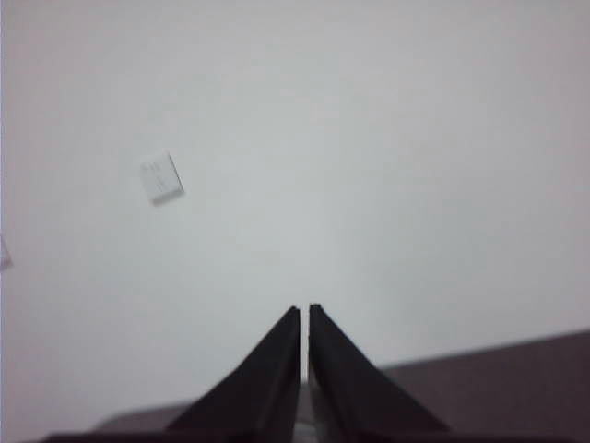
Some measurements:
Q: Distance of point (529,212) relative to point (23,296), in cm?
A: About 113.9 centimeters apart.
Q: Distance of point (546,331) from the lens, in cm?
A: Point (546,331) sits about 70.4 centimeters away.
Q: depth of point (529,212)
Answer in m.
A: Estimated at 0.682 meters.
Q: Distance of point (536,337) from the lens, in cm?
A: Maybe 71.1 centimeters.
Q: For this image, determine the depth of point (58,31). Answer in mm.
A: Around 860 millimeters.
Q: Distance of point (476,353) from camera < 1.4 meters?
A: yes
